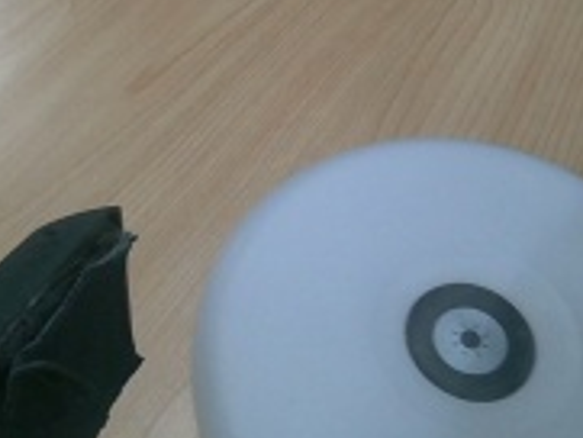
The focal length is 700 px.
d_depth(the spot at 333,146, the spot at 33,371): 21.6 centimetres
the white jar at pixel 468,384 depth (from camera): 9.9 centimetres
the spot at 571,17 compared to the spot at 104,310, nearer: the spot at 104,310
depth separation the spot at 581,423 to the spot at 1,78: 20.5 centimetres
